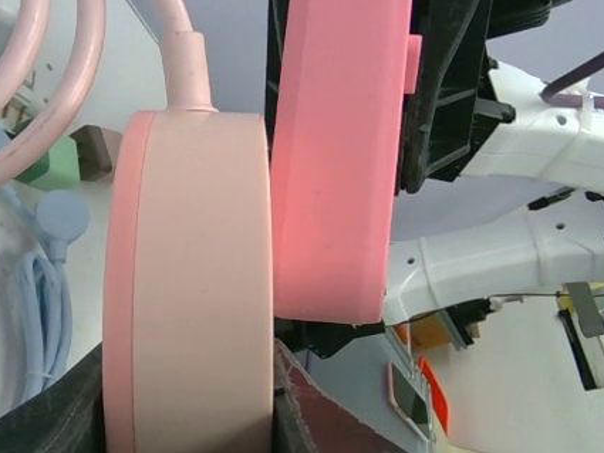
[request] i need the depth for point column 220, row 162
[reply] 11.4 cm.
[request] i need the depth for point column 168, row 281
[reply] 10.3 cm.
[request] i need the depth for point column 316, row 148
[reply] 15.3 cm.
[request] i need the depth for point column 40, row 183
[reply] 42.9 cm.
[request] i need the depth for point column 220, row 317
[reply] 10.3 cm.
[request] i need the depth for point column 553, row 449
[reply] 255.2 cm.
